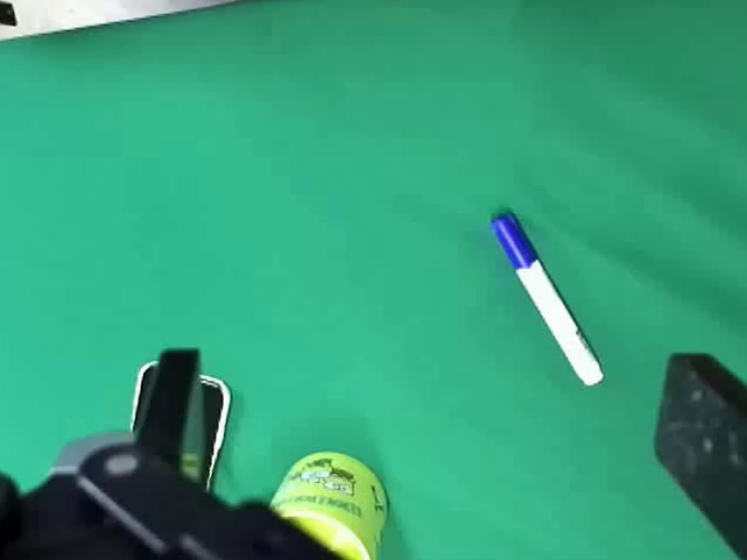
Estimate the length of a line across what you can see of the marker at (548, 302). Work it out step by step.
Real span: about 13.4 cm
Edge pixels: (498, 214), (594, 383)
Span in pixels = sqrt((594 - 498)^2 + (383 - 214)^2) = 194 px
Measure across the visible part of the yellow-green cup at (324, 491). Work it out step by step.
Real span: about 7.9 cm
Edge pixels: (291, 469), (383, 531)
Span in pixels = sqrt((383 - 291)^2 + (531 - 469)^2) = 111 px
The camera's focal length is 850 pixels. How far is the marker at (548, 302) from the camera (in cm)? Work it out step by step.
Depth = focal length * real span / span in pixels = 850 * 13.4 / 194 = 58.7 cm
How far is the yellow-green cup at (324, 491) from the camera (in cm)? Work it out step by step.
Depth = focal length * real span / span in pixels = 850 * 7.9 / 111 = 60.5 cm
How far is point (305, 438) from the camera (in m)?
0.656
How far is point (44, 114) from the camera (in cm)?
63.8
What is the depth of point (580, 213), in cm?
56.8
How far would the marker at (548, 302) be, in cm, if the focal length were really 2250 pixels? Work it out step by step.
Depth = focal length * real span / span in pixels = 2250 * 13.4 / 194 = 155.4 cm
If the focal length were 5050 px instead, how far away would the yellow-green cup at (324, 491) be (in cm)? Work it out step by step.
Depth = focal length * real span / span in pixels = 5050 * 7.9 / 111 = 359.4 cm
